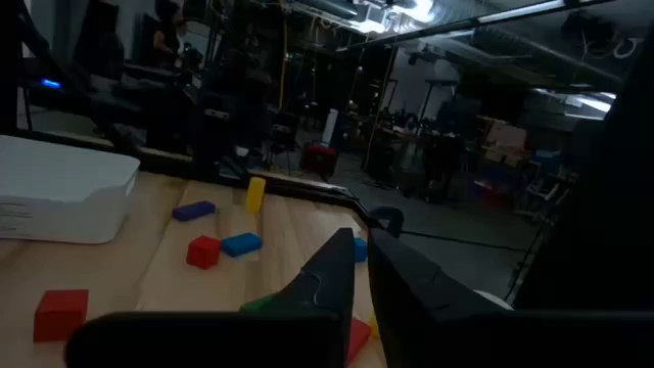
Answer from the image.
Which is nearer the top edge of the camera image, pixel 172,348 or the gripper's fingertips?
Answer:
the gripper's fingertips
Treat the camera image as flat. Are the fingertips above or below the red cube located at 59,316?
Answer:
above
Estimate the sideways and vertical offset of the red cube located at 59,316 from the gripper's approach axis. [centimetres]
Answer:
23.0 centimetres left; 13.8 centimetres down
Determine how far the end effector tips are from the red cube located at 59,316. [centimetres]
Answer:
29.2 centimetres
